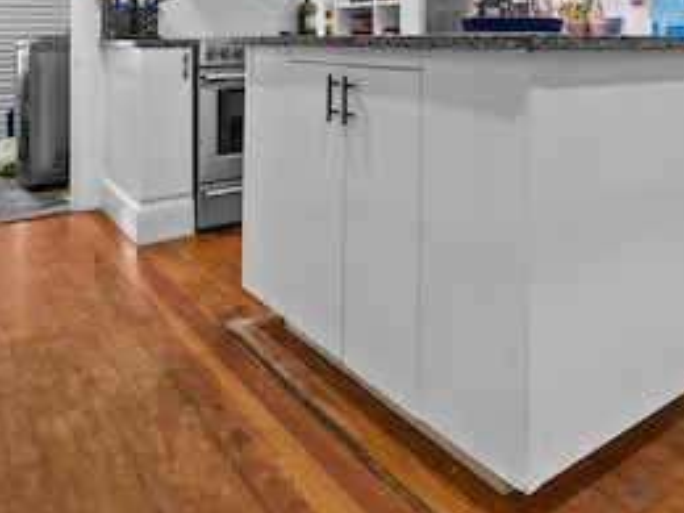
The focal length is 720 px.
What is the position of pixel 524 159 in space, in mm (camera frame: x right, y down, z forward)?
(336, -181, 1286)

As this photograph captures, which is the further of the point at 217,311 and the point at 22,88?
the point at 22,88

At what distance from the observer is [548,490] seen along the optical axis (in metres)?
1.57

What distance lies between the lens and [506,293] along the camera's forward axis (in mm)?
1384

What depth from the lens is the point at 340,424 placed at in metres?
1.82

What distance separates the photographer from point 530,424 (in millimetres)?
1404

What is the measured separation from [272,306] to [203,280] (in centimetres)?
74

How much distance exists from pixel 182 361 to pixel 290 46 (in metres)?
0.97

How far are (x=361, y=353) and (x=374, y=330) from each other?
9cm

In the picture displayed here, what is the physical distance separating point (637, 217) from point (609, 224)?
11 cm

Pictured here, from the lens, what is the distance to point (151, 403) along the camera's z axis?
6.37 feet

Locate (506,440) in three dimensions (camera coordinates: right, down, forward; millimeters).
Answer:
(322, 347, 1448)

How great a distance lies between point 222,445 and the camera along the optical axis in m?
1.75

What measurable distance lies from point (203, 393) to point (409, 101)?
970mm

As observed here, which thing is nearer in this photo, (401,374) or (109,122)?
(401,374)

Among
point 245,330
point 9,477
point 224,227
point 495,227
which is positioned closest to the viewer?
point 495,227

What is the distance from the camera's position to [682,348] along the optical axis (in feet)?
5.71

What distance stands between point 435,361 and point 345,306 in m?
0.36

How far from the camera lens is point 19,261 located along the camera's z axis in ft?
10.3

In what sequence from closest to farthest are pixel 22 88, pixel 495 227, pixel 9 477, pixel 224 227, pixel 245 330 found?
1. pixel 495 227
2. pixel 9 477
3. pixel 245 330
4. pixel 224 227
5. pixel 22 88

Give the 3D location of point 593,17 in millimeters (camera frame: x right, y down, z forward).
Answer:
(669, -636, 1806)

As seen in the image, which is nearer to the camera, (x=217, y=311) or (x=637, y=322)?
(x=637, y=322)

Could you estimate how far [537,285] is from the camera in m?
1.35
